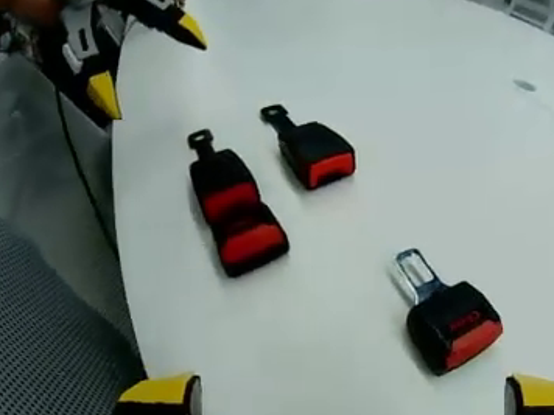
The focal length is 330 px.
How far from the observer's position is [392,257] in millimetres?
234

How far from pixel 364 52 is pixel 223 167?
38.3 cm

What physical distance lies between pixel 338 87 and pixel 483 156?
0.217 metres

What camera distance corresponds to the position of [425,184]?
0.935ft

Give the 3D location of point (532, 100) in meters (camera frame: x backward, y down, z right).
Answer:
(-0.407, -0.197, 0.412)

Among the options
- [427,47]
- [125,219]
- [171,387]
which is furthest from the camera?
[427,47]

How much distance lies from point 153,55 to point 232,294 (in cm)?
64.1

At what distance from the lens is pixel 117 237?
0.287m

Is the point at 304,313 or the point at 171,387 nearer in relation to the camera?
the point at 171,387

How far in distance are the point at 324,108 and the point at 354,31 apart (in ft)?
1.001

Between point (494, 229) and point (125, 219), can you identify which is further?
point (125, 219)

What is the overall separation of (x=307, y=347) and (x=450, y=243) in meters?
0.140

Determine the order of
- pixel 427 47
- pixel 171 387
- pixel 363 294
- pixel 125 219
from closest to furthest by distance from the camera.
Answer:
pixel 171 387
pixel 363 294
pixel 125 219
pixel 427 47

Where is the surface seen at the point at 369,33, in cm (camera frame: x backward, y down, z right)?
(-57.2, -35.2, 16.6)

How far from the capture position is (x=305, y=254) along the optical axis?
0.809ft

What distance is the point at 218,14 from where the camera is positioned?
0.801 m

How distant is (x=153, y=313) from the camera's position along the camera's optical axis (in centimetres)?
22.6

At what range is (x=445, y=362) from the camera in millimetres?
158

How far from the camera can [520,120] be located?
36.2 centimetres

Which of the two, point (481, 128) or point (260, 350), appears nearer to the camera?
point (260, 350)

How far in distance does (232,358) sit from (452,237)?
0.192 metres

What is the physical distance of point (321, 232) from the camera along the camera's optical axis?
0.259 m

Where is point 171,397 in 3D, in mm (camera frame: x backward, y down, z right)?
(-72, 47, -29)
